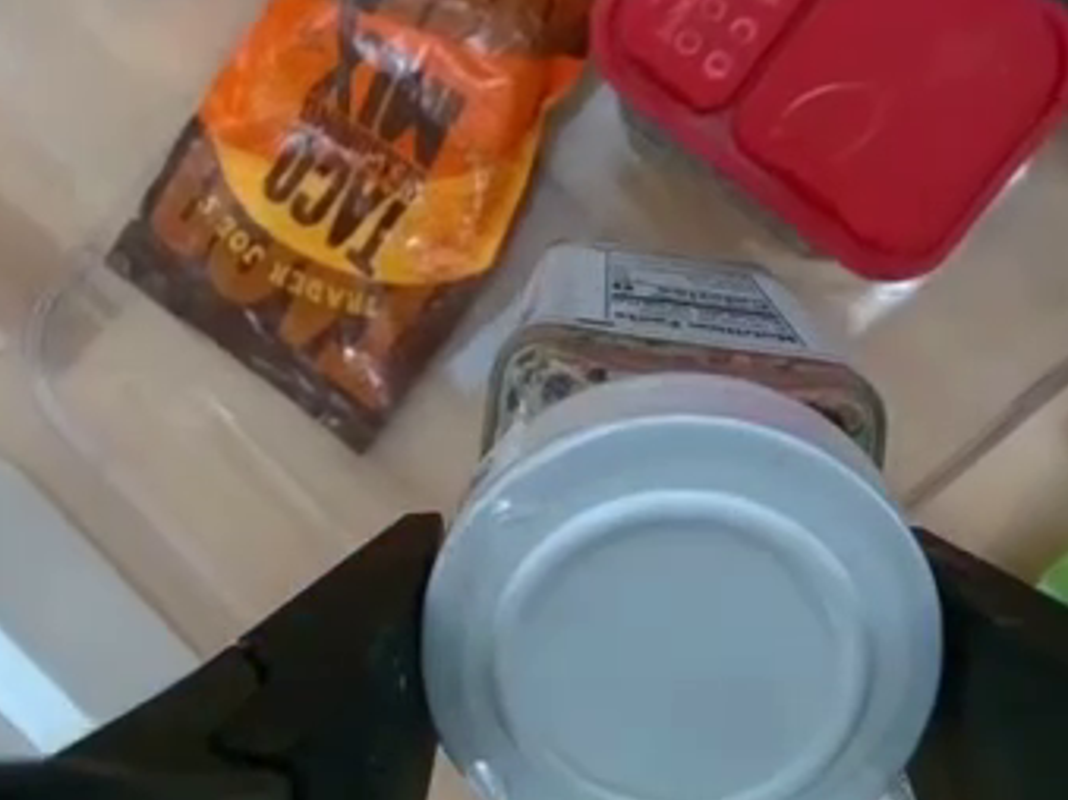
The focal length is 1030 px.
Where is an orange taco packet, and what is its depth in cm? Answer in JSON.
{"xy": [363, 121], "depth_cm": 22.8}
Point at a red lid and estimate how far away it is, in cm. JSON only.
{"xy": [842, 39], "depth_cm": 14.8}
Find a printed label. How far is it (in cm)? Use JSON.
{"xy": [672, 319], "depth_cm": 12.0}
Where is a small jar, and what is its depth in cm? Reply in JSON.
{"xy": [685, 647], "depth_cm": 8.5}
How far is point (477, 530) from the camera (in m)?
0.084
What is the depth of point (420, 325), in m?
0.244
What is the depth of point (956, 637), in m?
0.084
